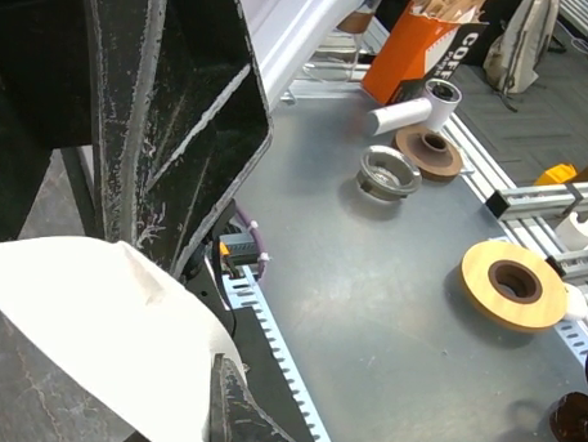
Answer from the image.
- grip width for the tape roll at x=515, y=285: 11.7 centimeters
